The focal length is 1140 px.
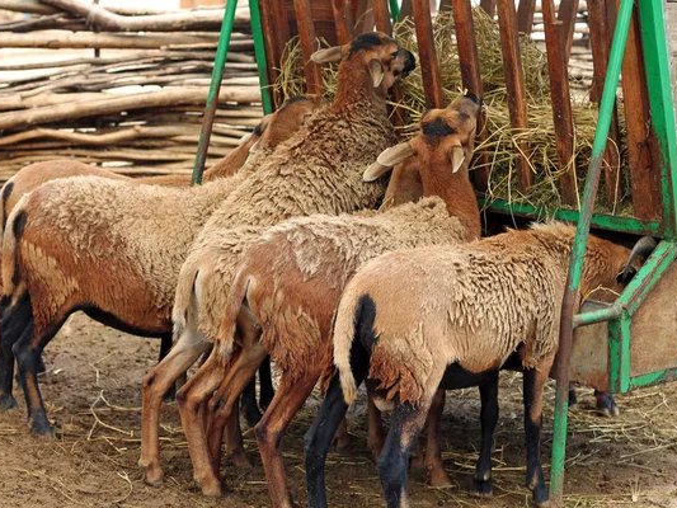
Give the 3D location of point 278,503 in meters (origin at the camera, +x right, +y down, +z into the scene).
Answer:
(-0.29, 1.21, 5.51)

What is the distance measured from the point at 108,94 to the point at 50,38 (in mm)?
909

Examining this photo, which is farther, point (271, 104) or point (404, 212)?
point (271, 104)

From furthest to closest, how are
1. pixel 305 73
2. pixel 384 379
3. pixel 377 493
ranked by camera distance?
pixel 305 73, pixel 377 493, pixel 384 379

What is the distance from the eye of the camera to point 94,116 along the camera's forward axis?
11.4m

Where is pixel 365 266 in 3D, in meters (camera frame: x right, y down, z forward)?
(0.12, 0.06, 5.21)

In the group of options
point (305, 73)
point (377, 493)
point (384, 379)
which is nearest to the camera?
point (384, 379)

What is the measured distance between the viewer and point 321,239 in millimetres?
5567

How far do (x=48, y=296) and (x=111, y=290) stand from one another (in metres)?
0.40

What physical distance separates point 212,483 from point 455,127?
2.30m

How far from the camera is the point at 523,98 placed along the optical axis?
620 cm

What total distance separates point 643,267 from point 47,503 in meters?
3.15

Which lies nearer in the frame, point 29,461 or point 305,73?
point 29,461

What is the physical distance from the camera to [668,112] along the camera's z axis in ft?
17.8

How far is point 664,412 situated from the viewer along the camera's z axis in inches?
289

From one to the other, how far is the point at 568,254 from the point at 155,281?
2.30 metres

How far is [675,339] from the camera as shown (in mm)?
5769

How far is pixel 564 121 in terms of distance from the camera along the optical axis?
5920 mm

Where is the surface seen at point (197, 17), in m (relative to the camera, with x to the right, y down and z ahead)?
(-1.44, -2.42, 11.60)

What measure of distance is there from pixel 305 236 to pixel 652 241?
1735mm

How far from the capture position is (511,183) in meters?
6.39

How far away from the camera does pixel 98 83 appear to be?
1140cm

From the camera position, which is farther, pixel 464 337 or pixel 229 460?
pixel 229 460
